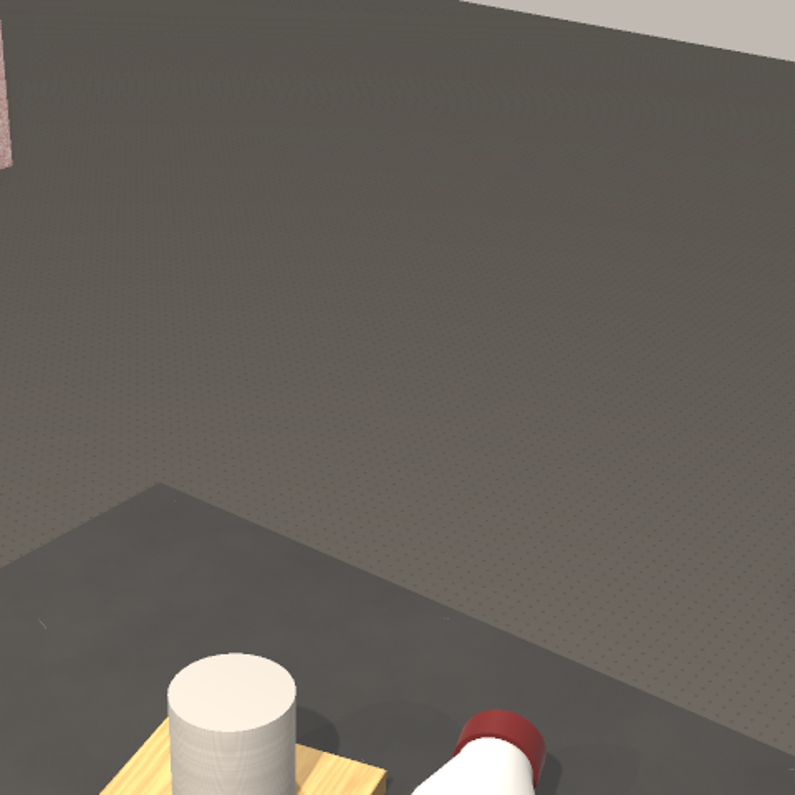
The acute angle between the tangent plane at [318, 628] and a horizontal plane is 0°.
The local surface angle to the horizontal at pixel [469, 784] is 3°.
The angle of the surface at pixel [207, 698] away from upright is 90°.
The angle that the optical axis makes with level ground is 26°.
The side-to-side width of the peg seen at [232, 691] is 0.04 metres.
